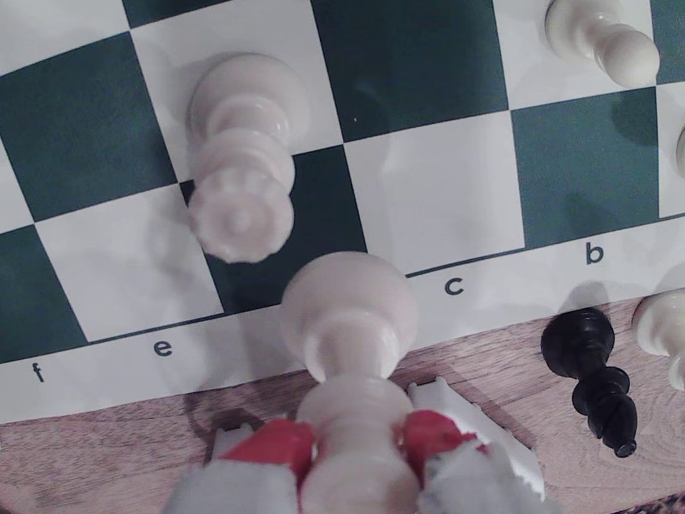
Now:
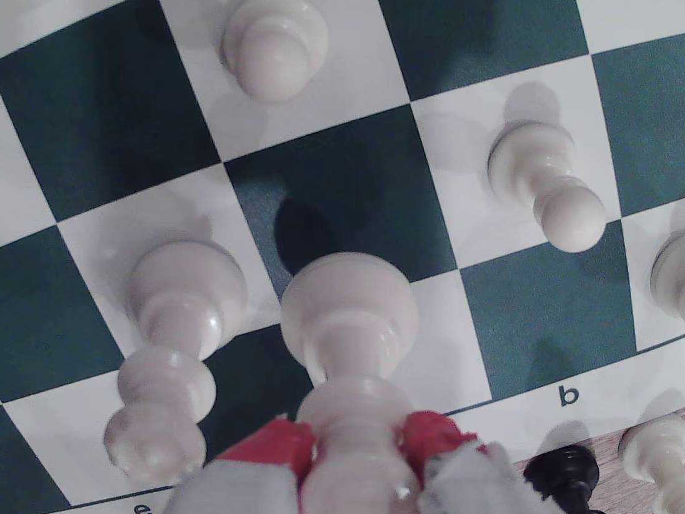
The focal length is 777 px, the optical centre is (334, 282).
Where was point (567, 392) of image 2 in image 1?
[593, 250]
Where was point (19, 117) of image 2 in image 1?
out of view
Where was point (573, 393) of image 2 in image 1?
[598, 252]
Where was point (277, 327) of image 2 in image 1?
[340, 148]
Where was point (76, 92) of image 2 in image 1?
out of view
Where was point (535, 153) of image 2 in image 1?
[590, 8]
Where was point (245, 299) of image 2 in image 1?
[310, 114]
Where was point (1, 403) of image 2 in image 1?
[33, 222]
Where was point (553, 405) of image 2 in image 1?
[579, 262]
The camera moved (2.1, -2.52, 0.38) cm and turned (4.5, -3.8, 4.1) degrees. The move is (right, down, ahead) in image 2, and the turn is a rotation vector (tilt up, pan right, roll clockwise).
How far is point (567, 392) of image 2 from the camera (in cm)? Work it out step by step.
Match in image 1: (593, 250)
Lens distortion: too large to triangulate
Depth by eye ≈ 17.6 cm
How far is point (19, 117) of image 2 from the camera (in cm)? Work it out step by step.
Match in image 1: out of view, so can't triangulate
Depth by eye ≈ 13.6 cm
